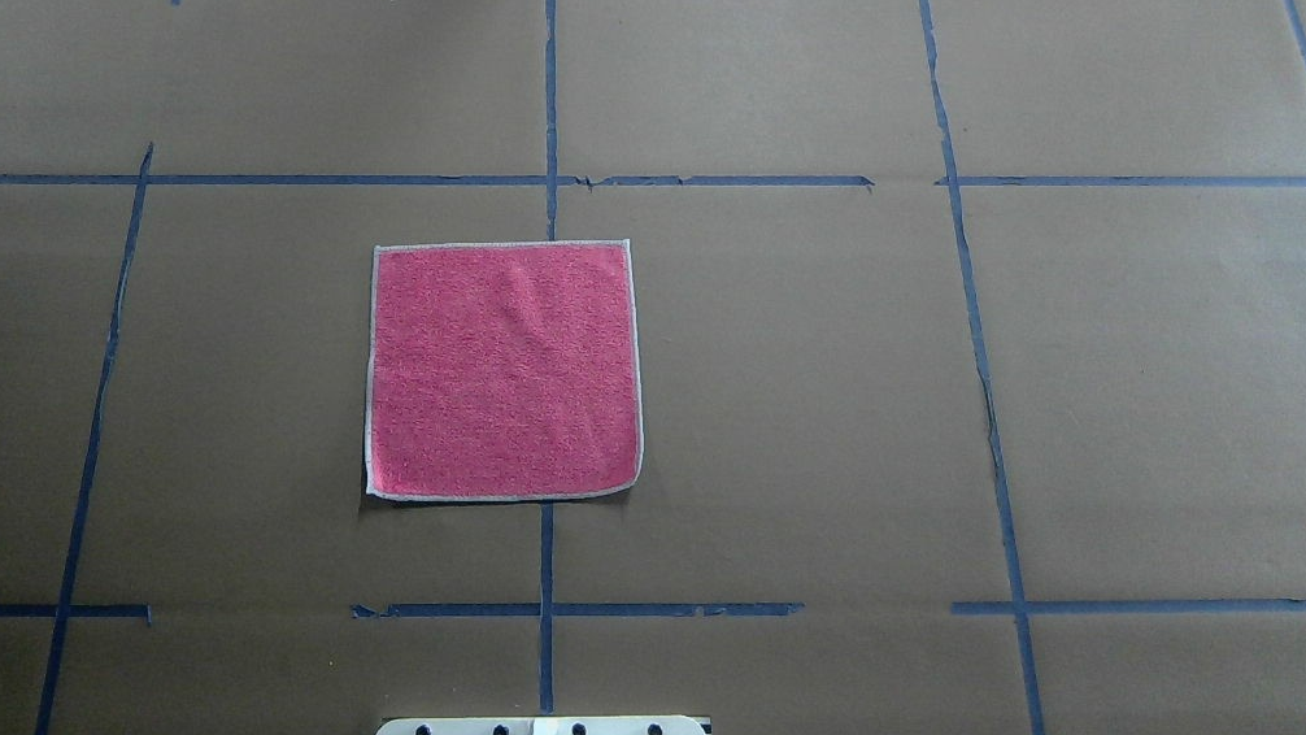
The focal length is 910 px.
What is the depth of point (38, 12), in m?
0.966
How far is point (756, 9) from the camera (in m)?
0.973
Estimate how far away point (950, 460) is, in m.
0.801
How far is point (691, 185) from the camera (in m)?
0.898
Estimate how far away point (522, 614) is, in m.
0.756
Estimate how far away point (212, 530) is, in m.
0.773
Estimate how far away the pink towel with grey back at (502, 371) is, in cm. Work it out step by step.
Physical size: about 23.9 cm
Opposite edges: (498, 243), (505, 499)
Size in the image = sqrt((505 - 498)^2 + (499 - 243)^2) = 256 px
Distance from the camera = focal length * physical size / size in the image = 910 * 23.9 / 256 = 85.0 cm
